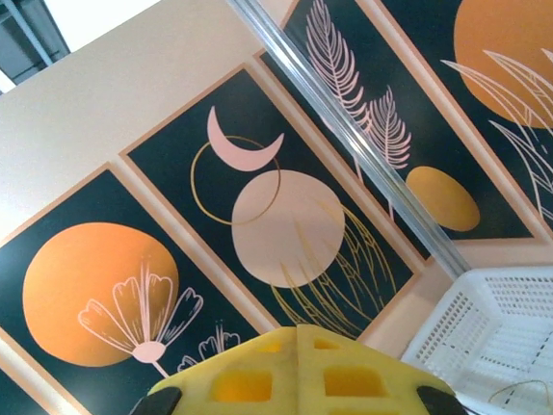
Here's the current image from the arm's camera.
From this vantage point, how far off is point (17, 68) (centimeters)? Roughly 378.2 cm from the viewpoint.
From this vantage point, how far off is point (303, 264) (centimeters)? Roughly 81.9 cm from the viewpoint.
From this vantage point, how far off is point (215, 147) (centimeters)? Roughly 78.8 cm from the viewpoint.
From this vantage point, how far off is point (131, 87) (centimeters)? Roughly 74.8 cm from the viewpoint.
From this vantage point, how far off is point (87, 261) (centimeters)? Roughly 70.1 cm from the viewpoint.
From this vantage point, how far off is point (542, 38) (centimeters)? Roughly 44.2 cm from the viewpoint.
